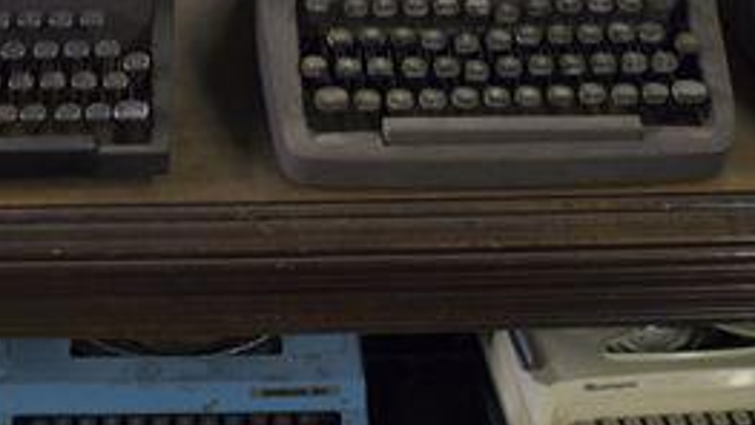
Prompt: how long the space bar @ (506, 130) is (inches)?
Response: 6.0 inches

